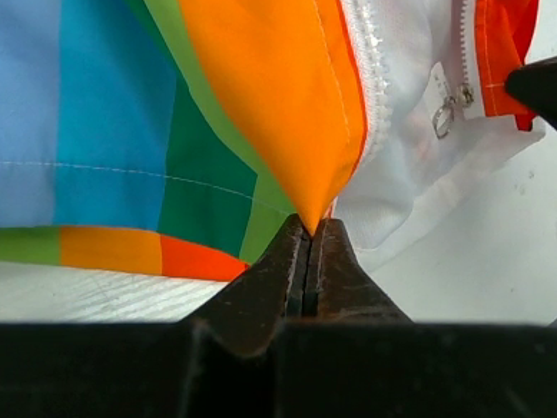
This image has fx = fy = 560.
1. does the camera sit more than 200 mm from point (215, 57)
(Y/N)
N
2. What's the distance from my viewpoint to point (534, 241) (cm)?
roughly 37.8 cm
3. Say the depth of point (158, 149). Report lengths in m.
roughly 0.221 m
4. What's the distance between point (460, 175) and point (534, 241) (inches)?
roughly 3.9 in
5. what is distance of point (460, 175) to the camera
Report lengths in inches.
roughly 12.7 in
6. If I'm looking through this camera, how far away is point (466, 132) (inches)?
roughly 12.2 in
